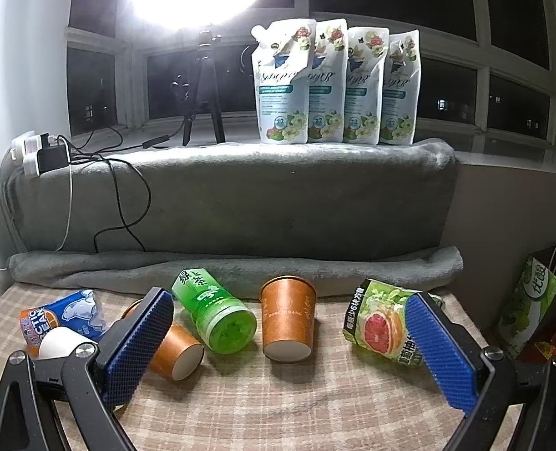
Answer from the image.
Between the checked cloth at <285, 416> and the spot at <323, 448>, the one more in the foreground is the spot at <323, 448>.
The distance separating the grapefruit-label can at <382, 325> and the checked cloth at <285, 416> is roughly 0.13 m.
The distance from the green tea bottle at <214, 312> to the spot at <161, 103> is 1.06 m.
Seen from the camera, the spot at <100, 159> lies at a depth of 0.37 m.
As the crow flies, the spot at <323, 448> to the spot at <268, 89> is 0.50 m.
